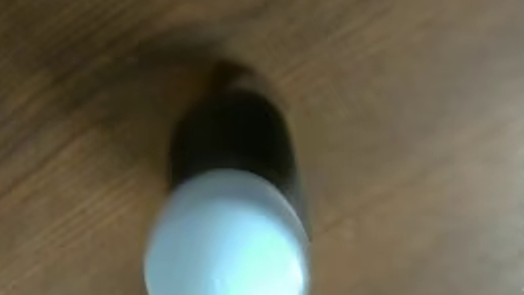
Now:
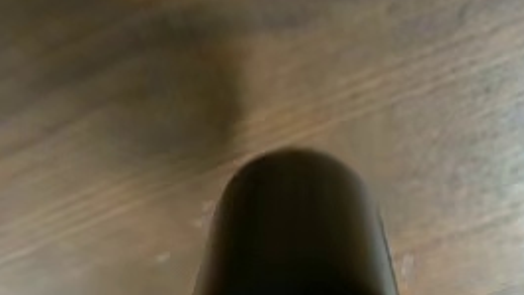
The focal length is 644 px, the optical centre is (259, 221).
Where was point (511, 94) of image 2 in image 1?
[394, 70]
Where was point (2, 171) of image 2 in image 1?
[12, 201]
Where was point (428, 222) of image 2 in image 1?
[356, 188]
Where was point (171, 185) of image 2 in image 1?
[145, 190]
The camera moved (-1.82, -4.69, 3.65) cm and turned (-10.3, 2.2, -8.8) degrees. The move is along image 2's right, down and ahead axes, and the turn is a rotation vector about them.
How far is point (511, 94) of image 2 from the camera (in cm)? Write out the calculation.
Match in image 1: (394, 70)
Lens distortion: small
With the camera's turn undone = (394, 70) rotated by (10.3, -2.2, 8.8) degrees = (407, -34)
Shift in y = -34 − 94 = -128 px
Pixels from centre = -34 − 221 = -255 px
Depth = (focal length × move down − pixels from centre × move ahead) ÷ shift = (644 × (-4.69) − (-255) × 3.65) ÷ (-128) = (-3020.36 − (-930.75)) ÷ (-128) = -2089.61 ÷ (-128) = 16.3 cm
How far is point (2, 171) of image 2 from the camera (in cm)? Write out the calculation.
Match in image 1: (12, 201)
Lens distortion: small
With the camera's turn undone = (12, 201) rotated by (10.3, -2.2, 8.8) degrees = (-9, 41)
Shift in y = 41 − 171 = -130 px
Pixels from centre = 41 − 221 = -180 px
Depth = (focal length × move down − pixels from centre × move ahead) ÷ shift = (644 × (-4.69) − (-180) × 3.65) ÷ (-130) = (-3020.36 − (-657)) ÷ (-130) = -2363.36 ÷ (-130) = 18.2 cm
